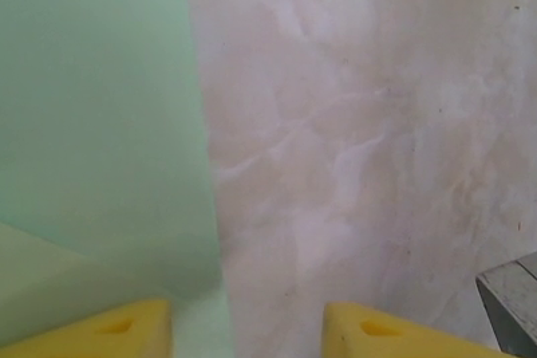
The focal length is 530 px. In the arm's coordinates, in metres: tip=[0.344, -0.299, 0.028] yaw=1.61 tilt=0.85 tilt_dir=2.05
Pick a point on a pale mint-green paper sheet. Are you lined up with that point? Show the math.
Pale mint-green paper sheet: pixel (0, 111)
Where the gripper would land if lowered straight down: (199, 302)
Gap right in the image ≈ -0.034 m
Gap up in the image ≈ 0.039 m
Image right, in the arm's axes = (cos(yaw), sin(yaw)) = (cos(1.61), sin(1.61)) = (-0.039, 0.999)
Image up, in the arm's axes = (-sin(yaw), cos(yaw)) = (-0.999, -0.039)
Move = gap right * image right + gap up * image up = -0.034 * (-0.039, 0.999) + 0.039 * (-0.999, -0.039) = (-0.038, -0.035) m
Goal = tip + move = (0.344, -0.299) + (-0.038, -0.035) = (0.306, -0.334) m
Length of the move = sqrt((-0.038)^2 + (-0.035)^2) = 0.052 m
Lined up (within 0.02 m)? 0.052 >= 0.02, so no
